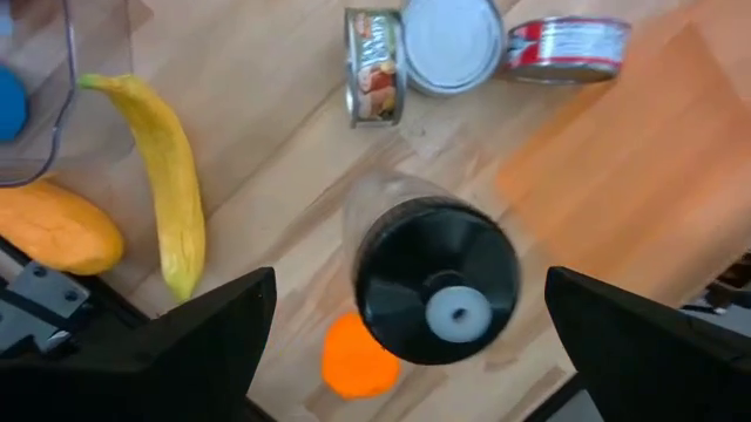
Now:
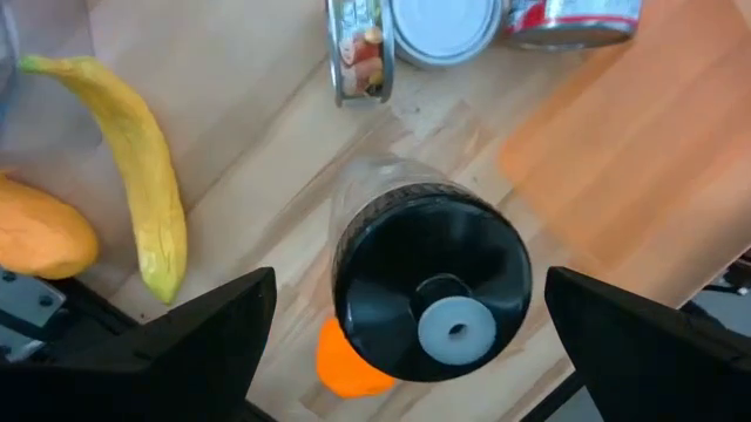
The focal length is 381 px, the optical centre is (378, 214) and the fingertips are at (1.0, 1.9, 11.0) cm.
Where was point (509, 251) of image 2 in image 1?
[503, 251]
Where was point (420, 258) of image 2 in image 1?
[429, 255]
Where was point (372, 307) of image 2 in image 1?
[387, 298]
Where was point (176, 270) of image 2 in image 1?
[195, 270]
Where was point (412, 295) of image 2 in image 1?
[421, 289]
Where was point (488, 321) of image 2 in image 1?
[485, 307]
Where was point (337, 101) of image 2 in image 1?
[352, 123]
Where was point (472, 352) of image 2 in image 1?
[472, 333]
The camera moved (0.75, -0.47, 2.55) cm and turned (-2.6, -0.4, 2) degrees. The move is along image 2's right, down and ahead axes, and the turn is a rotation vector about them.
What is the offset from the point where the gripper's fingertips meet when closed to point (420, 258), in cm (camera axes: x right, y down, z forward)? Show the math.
In image 1: (429, 255)
Lens distortion: small
Corrected for the turn = (429, 255) rotated by (2.6, 0.4, -2) degrees = (433, 236)
Parallax in y = 236 - 258 = -22 px
Pixels from centre = 236 - 214 = 22 px
Depth = (focal length × move down - pixels from centre × move ahead) / parallax = (381 × (-0.47) - 22 × 2.55) / (-22) = (-179.07 - 56.1) / (-22) = -235.17 / (-22) = 10.7 cm
Right of the camera = (x - centre x) × depth / focal length = (420 - 378) × 10.7 / 381 = 1.2 cm
Down from the camera = (y - centre y) × depth / focal length = (258 - 214) × 10.7 / 381 = 1.2 cm
From the fingertips = (right, down, depth) - fingertips = (1.2, 1.2, 10.7) - (1.0, 1.9, 11.0) = (0.2, -0.7, -0.3) cm
Would closing now pinch that exact spot? yes
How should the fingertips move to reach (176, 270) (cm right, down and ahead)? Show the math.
In image 1: (195, 270)
Lens distortion: small
Corrected for the turn = (195, 270) rotated by (2.6, 0.4, -2) degrees = (201, 259)
Parallax in x = 201 - 176 = 25 px
Pixels from centre = 201 - 378 = -177 px
Depth = (focal length × move right - pixels from centre × move ahead) / parallax = (381 × 0.75 - (-177) × 2.55) / 25 = (285.75 - (-451.35)) / 25 = 737.1 / 25 = 29.5 cm
Right of the camera ≈ -15.8 cm
Down from the camera ≈ 4.4 cm
From the fingertips = (right, down, depth) - fingertips = (-15.8, 4.4, 29.5) - (1.0, 1.9, 11.0) = (-16.8, 2.5, 18.5) cm
Would closing now pinch that exact spot? no
